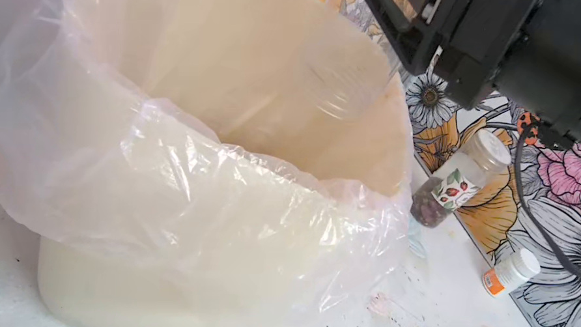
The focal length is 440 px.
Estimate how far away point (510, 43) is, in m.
0.18
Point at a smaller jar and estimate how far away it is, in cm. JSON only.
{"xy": [516, 268], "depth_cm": 68.3}
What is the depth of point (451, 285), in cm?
67.5
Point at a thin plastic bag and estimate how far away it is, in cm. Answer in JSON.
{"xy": [212, 206], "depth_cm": 20.9}
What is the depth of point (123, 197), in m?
0.20
